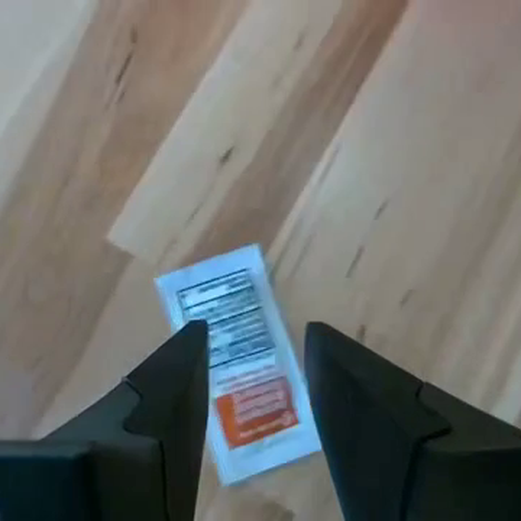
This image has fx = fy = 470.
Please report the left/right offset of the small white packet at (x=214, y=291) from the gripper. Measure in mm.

Left 12 millimetres

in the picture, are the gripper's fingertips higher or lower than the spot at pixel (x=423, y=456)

Higher

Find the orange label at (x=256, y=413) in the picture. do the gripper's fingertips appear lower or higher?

Higher

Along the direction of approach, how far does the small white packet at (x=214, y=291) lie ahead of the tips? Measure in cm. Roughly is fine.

3 centimetres

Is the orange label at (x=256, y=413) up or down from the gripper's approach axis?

Down

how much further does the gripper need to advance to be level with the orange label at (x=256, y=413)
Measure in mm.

13 millimetres

